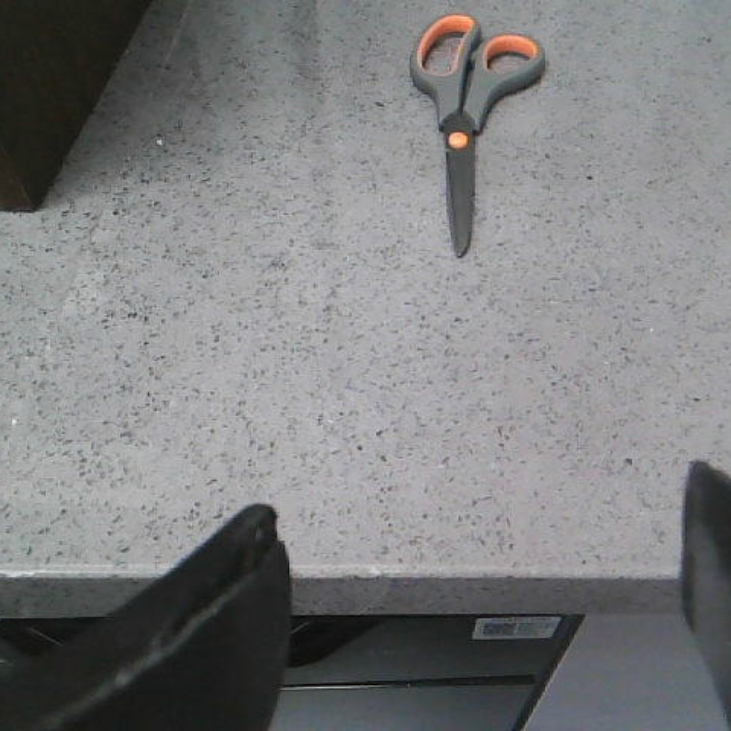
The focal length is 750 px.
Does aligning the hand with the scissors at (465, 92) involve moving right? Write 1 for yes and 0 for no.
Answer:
0
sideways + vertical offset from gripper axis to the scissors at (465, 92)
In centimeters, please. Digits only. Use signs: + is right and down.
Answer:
(-1.1, -5.7)
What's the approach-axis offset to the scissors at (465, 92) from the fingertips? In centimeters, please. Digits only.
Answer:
35.5
